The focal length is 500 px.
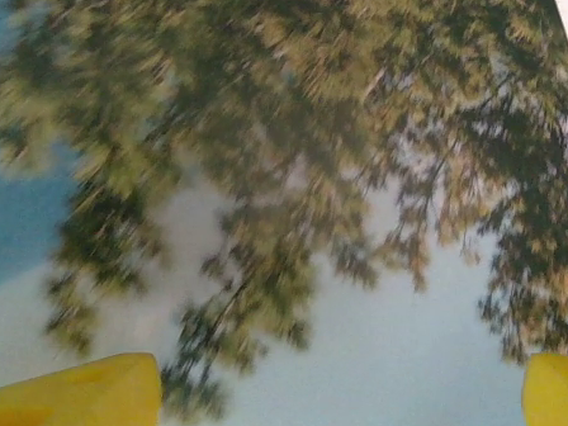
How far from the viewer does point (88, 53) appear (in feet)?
0.323

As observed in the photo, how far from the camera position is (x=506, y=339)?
0.136 metres

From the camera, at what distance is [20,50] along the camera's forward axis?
9.5cm

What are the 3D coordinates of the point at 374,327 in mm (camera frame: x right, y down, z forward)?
(22, 28, 122)

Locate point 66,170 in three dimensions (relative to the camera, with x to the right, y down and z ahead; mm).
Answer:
(-41, -8, 100)

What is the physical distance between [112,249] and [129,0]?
0.049m

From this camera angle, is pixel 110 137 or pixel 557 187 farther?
pixel 557 187

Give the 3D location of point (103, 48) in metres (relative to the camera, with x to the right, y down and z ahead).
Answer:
(-0.035, -0.032, 0.099)

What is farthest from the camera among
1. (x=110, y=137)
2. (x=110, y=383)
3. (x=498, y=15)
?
(x=498, y=15)

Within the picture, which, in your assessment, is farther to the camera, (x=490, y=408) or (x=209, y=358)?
(x=490, y=408)

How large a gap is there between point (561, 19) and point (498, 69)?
2.8 cm

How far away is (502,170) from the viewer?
5.14 inches

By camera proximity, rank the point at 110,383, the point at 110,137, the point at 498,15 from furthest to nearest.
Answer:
the point at 498,15 → the point at 110,137 → the point at 110,383

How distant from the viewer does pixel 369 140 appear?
0.118 m

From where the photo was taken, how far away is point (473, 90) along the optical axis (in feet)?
0.411

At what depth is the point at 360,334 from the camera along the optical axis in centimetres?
12.1

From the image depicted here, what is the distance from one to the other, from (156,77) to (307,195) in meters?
0.041

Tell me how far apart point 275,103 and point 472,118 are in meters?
0.054

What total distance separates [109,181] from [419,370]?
0.087 meters

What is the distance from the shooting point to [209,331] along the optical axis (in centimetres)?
11.1

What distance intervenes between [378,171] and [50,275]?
0.242 ft

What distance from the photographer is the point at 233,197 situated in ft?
0.360

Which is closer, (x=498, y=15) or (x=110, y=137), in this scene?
(x=110, y=137)
